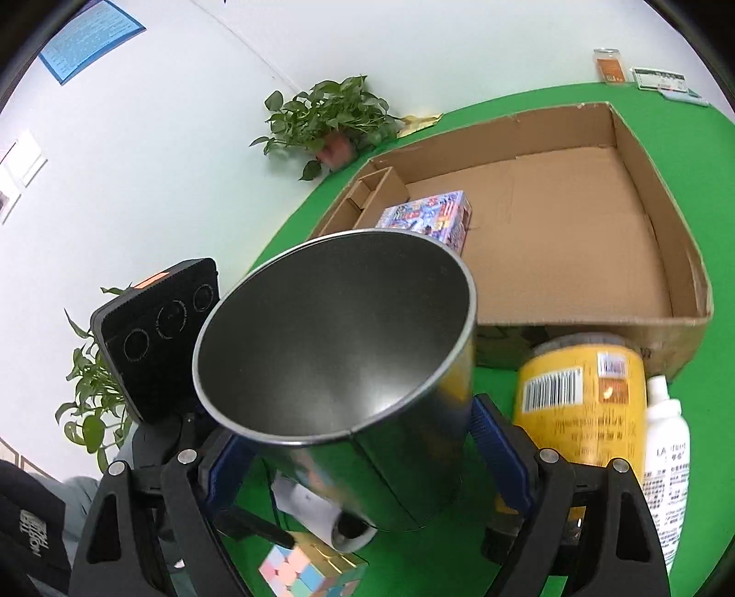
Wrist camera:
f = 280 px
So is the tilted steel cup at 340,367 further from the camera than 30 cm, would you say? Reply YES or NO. NO.
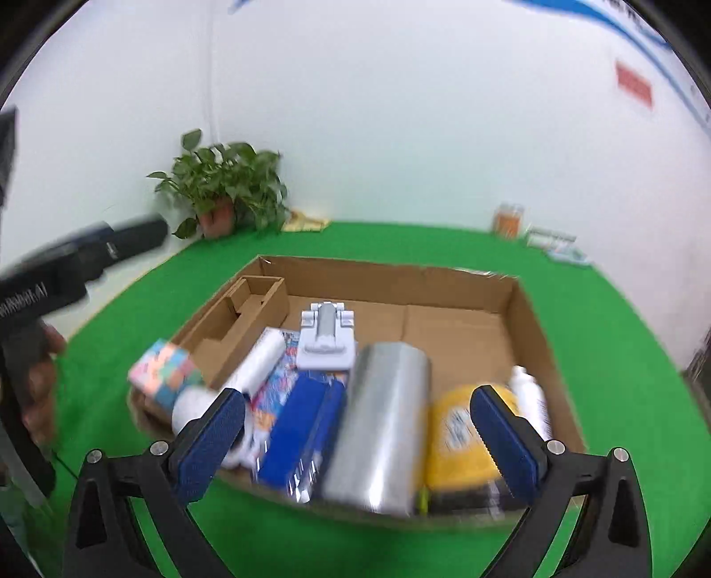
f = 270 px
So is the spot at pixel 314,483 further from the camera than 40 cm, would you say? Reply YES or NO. NO.
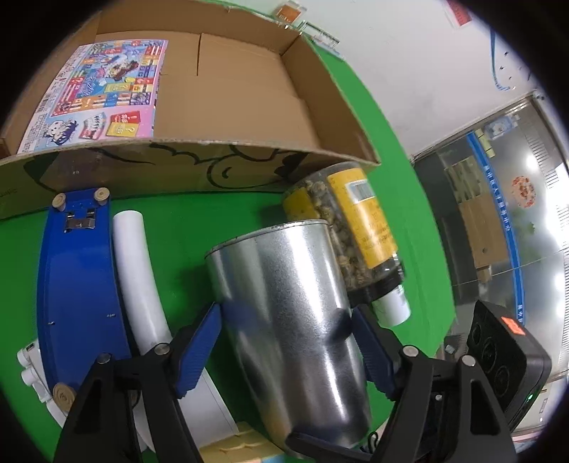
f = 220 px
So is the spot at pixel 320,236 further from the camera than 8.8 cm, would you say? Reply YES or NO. YES.
